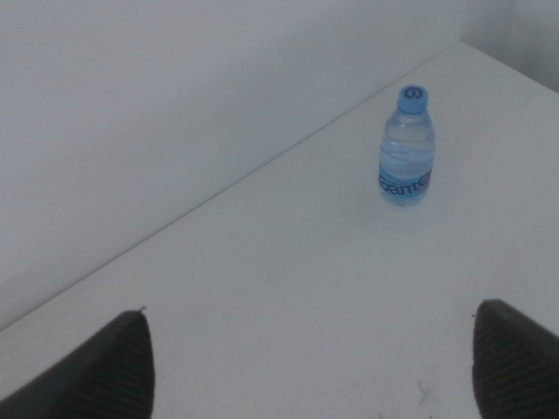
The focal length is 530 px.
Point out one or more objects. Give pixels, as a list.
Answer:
- water bottle (407, 149)

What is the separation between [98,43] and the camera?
50.2 centimetres

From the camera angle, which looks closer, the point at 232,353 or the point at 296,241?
the point at 232,353

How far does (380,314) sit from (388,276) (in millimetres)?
52

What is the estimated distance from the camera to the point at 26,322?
0.645 meters

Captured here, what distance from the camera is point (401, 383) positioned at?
549 mm

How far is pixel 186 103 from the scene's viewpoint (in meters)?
0.616

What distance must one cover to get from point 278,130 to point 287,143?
3.3 cm

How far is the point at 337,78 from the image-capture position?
29.72 inches

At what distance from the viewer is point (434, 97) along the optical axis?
2.649 feet

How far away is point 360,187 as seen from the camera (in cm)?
72.0

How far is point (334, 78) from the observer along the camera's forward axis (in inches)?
29.59

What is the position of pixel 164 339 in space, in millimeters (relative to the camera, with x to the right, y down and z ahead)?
(-132, 149, 612)

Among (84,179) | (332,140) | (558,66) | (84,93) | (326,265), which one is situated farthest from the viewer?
(558,66)

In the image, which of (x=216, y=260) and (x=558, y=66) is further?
(x=558, y=66)

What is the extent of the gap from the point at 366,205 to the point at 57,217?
37.7 centimetres

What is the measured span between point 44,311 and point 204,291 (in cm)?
19.4

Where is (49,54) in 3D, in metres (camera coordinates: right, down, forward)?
(-0.204, -0.139, 0.479)
